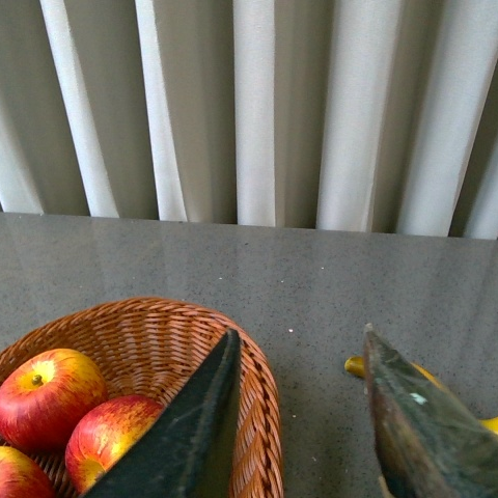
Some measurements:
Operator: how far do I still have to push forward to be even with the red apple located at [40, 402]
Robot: Looks like 4.7 inches.
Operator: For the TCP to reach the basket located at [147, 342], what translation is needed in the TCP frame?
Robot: Approximately 4.6 inches left, 8.0 inches down and 8.9 inches forward.
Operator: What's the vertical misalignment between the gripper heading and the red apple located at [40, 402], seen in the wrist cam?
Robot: You need 6.4 inches down.
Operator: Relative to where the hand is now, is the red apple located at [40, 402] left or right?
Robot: From what I can see, left.
